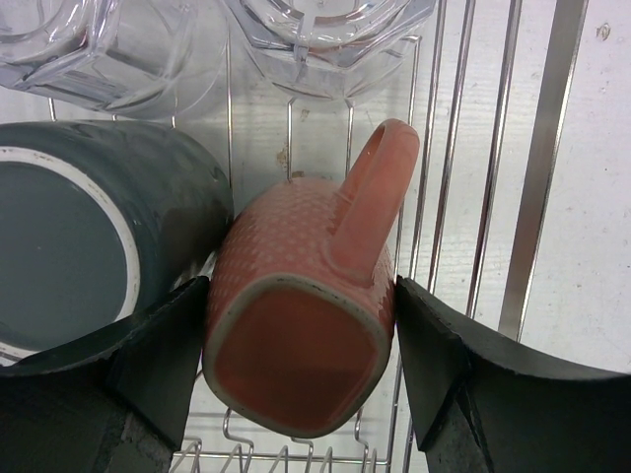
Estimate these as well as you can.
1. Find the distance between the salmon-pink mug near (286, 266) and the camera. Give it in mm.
107
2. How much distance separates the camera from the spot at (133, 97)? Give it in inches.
5.9
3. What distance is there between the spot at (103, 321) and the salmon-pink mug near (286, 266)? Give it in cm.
6.6
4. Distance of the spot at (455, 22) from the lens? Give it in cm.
20.1
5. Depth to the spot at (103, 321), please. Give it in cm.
12.4
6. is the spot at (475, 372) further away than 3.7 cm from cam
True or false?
True.
